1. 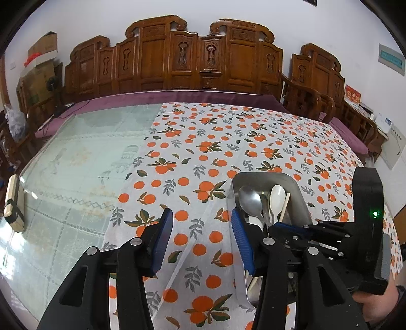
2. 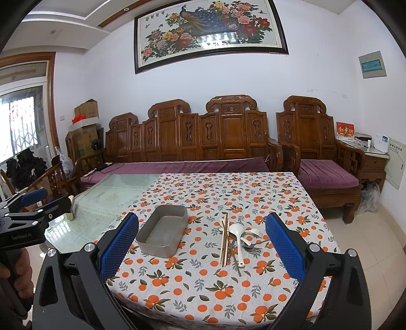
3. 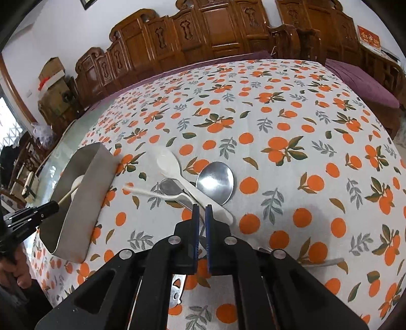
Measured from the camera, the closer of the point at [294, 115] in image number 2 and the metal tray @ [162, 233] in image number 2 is the metal tray @ [162, 233] in image number 2.
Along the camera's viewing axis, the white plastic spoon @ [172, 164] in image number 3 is 21.5 cm out.
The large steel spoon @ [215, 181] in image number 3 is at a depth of 17.0 cm.
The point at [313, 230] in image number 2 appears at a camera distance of 41.0 cm.
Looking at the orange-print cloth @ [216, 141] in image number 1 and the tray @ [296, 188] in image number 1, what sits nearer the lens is the tray.
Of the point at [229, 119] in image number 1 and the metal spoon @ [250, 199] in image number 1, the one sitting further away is the point at [229, 119] in image number 1.
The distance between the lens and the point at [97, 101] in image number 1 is 99.1 cm.
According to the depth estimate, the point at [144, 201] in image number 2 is 72.8 cm from the camera.
